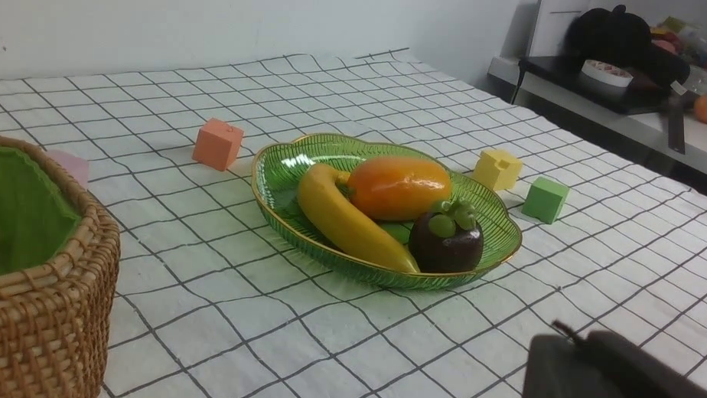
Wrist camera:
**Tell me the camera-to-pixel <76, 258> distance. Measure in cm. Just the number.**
31.3

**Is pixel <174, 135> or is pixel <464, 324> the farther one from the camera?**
pixel <174, 135>

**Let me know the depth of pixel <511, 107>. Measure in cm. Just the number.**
117.2

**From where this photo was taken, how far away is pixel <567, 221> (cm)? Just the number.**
80.2

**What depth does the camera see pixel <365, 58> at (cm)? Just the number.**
121.5

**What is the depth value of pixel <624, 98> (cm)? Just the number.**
138.1

